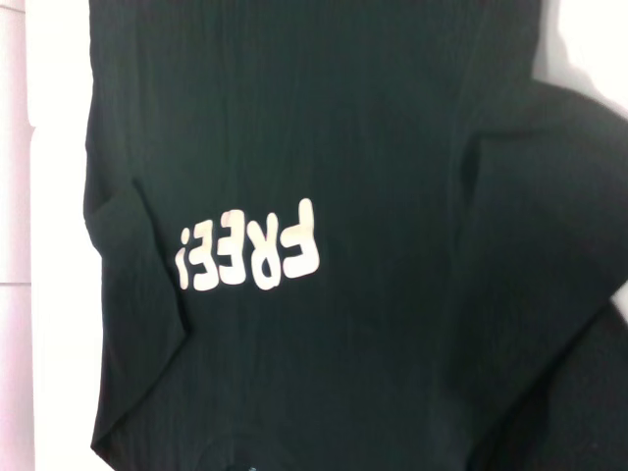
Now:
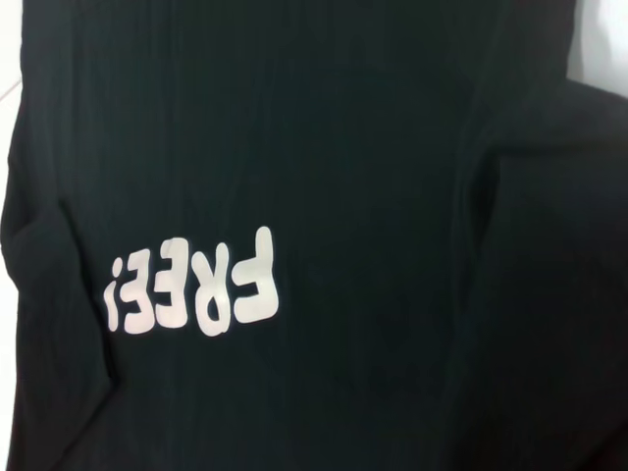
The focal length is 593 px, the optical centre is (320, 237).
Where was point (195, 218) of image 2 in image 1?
[249, 193]
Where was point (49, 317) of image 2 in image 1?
[130, 279]
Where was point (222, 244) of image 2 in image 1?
[272, 214]
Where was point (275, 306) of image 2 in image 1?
[316, 263]
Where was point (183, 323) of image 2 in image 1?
[243, 280]
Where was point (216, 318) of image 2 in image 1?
[269, 275]
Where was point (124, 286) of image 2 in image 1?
[192, 251]
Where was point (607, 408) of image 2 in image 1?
[563, 329]
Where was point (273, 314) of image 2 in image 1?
[315, 270]
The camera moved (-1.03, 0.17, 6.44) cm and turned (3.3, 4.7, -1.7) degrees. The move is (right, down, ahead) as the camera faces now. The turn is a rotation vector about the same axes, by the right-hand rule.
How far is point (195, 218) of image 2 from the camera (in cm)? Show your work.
Same point in image 1: (249, 193)
Lens distortion: small
With the camera's turn undone = (249, 193) rotated by (-3.3, -4.7, 1.7) degrees = (200, 224)
Shift in y = 224 − 218 = 6 px, too small to triangulate
Depth by eye ≈ 34.8 cm
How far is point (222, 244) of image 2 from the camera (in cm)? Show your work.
Same point in image 1: (272, 214)
Lens distortion: small
With the camera's turn undone = (272, 214) rotated by (-3.3, -4.7, 1.7) degrees = (223, 246)
Shift in y = 246 − 244 = 2 px, too small to triangulate
Depth by eye ≈ 32.8 cm
